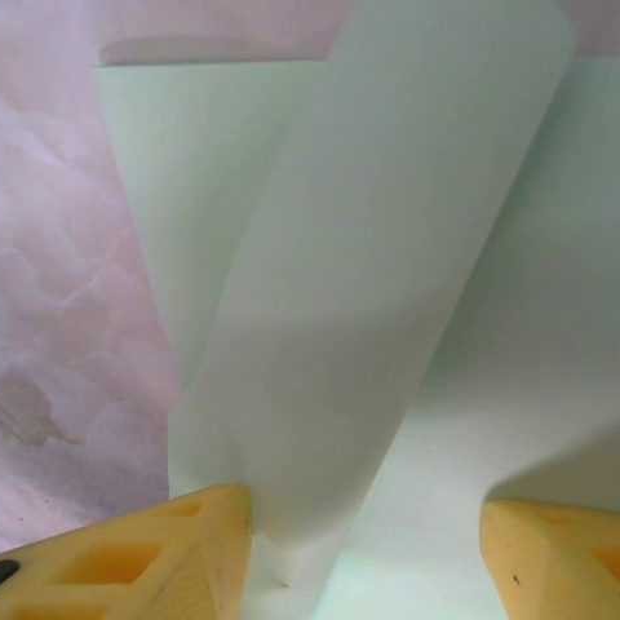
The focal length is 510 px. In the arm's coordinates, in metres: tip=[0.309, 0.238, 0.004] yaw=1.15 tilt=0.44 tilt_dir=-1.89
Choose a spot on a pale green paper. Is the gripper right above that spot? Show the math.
Pale green paper: at (200, 129)
Going straight down, the gripper lands at: (378, 507)
Gap right in the picture ≈ -0.027 m
Gap up in the picture ≈ 0.065 m
Picture right, in the arm's axes = (cos(yaw), sin(yaw)) = (cos(1.15), sin(1.15)) = (0.408, 0.913)
Picture up, in the arm's axes = (-sin(yaw), cos(yaw)) = (-0.913, 0.408)
Move = gap right × picture right + gap up × picture up = -0.027 × (0.408, 0.913) + 0.065 × (-0.913, 0.408) = (-0.070, 0.002) m
Target = tip + move = (0.309, 0.238) + (-0.070, 0.002) = (0.239, 0.240) m
Length of the move = √((-0.070)² + 0.002²) = 0.070 m
Lined up (within 0.02 m)? 0.070 ≥ 0.02, so no
